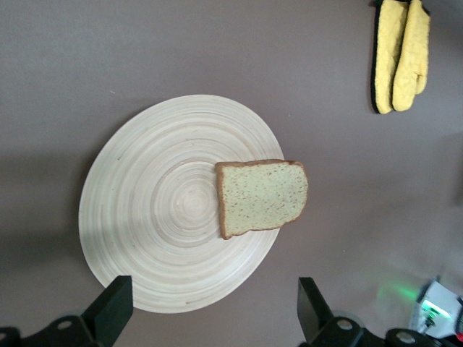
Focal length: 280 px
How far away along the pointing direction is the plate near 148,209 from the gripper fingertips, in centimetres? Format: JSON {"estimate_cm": 19.7}
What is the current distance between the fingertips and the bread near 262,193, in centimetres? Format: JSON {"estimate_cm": 26.4}
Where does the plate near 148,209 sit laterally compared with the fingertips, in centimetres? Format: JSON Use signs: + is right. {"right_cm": -9.9}
